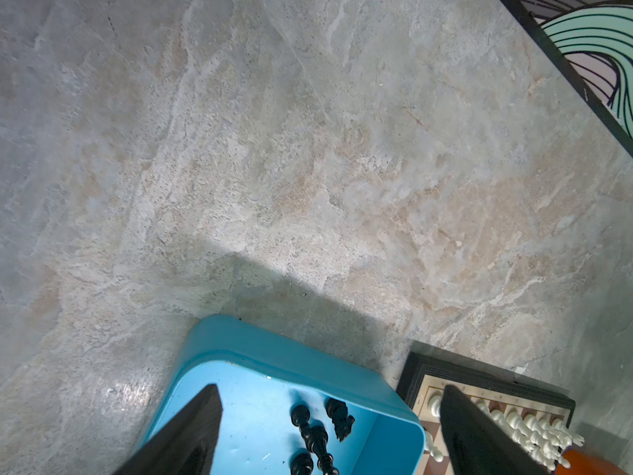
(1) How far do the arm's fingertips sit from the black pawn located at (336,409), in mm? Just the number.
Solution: 152
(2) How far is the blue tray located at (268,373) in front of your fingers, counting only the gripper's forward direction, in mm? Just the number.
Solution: 44
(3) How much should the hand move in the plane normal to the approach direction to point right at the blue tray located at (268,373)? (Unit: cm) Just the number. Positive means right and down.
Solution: -3.4, 4.1
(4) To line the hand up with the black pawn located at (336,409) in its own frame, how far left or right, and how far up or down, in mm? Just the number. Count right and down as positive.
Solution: 7, 129
